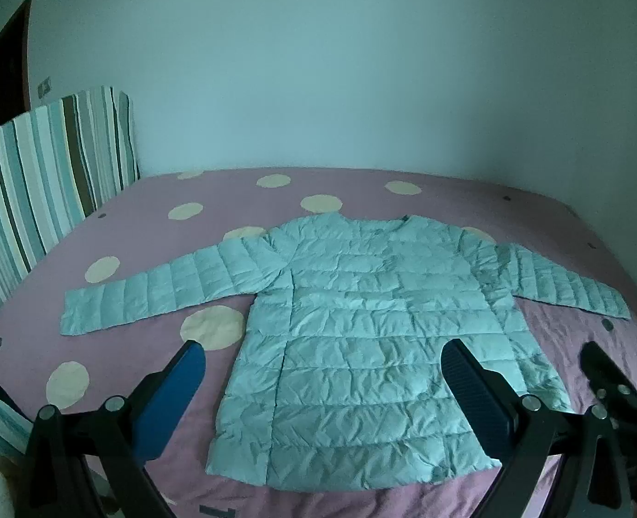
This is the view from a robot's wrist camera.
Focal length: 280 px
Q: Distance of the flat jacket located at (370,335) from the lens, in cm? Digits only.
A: 28.1
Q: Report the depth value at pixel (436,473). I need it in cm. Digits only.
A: 15.4
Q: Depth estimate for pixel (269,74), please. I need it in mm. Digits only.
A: 775
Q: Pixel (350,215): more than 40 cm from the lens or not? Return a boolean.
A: True
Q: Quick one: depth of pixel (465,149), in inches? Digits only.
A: 32.7
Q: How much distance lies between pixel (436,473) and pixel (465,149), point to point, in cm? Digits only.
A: 95.9
